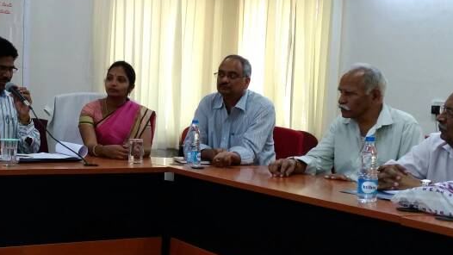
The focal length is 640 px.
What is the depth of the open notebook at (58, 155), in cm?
318.4
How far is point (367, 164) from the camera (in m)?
2.303
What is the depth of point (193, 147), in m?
3.465
